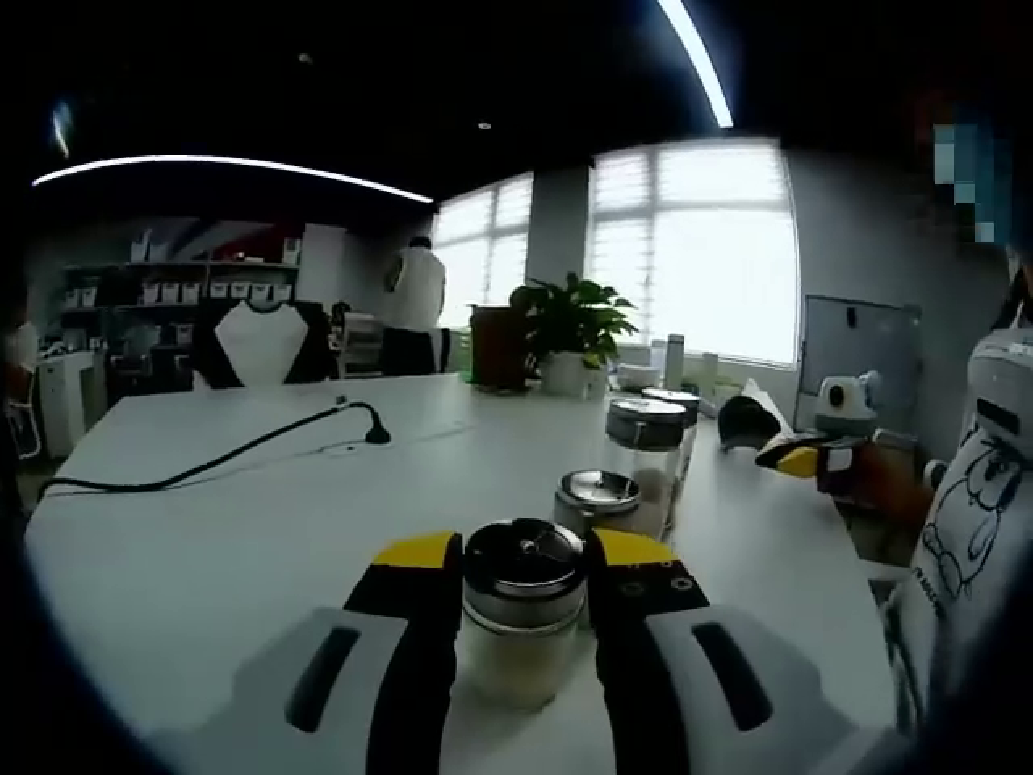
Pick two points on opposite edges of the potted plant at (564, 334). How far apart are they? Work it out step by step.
Real span ≈ 30.4 cm
Endpoints: (529, 345), (626, 315)
Span in pixels = √((626 − 529)² + (345 − 315)²) = 102 px
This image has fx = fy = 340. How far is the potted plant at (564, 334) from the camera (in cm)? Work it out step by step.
Distance = focal length × real span ÷ span in pixels = 340 × 30.4 ÷ 102 = 101.3 cm
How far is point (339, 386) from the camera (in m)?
0.870
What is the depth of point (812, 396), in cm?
150.5
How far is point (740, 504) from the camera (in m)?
0.319
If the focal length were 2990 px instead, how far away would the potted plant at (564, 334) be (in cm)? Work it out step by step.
Distance = focal length × real span ÷ span in pixels = 2990 × 30.4 ÷ 102 = 891.1 cm
